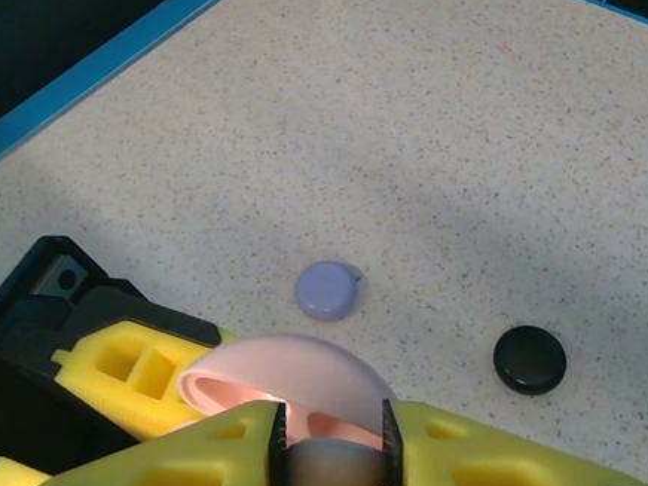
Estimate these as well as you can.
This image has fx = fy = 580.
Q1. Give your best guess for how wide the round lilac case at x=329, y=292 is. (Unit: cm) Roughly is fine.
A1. 5

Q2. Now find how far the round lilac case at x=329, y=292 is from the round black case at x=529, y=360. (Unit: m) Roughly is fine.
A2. 0.15

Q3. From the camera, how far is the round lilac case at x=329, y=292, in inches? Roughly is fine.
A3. 18

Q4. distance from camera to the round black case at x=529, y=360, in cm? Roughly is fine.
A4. 40

